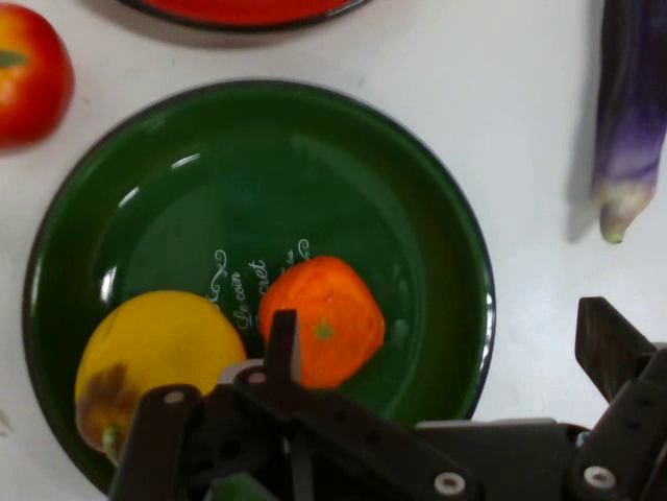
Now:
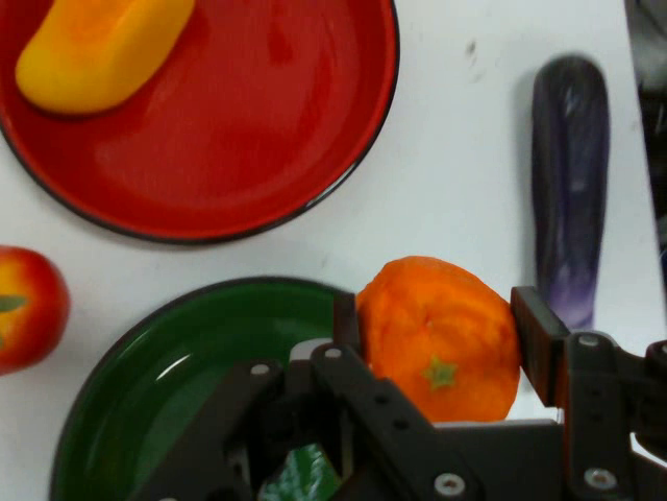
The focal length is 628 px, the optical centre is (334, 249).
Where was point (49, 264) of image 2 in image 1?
[51, 30]
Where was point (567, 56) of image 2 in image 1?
out of view
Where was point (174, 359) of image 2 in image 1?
[187, 160]
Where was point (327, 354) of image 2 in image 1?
on the gripper
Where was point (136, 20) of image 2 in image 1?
out of view
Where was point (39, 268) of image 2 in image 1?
[40, 30]
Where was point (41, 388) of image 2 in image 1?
[35, 177]
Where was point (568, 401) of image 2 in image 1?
on the gripper
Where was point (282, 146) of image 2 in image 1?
out of view
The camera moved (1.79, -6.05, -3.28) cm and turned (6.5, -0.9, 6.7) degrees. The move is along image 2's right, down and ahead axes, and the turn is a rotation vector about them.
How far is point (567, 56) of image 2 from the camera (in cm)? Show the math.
Match in image 1: out of view, so can't triangulate
Depth by eye ≈ 36.8 cm
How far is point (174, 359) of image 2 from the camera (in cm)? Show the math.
Match in image 1: (187, 160)
Lens distortion: small
Corrected for the turn = (187, 160) rotated by (-6.5, 0.9, -6.7) degrees = (193, 249)
Shift in y = 249 - 359 = -110 px
Pixels from centre = 249 - 249 = 0 px
Depth = (focal length · move down - pixels from centre · move ahead) / shift = (628 · (-6.05) - 0 · (-3.28)) / (-110) = (-3799.4 - 0) / (-110) = -3799.4 / (-110) = 34.5 cm
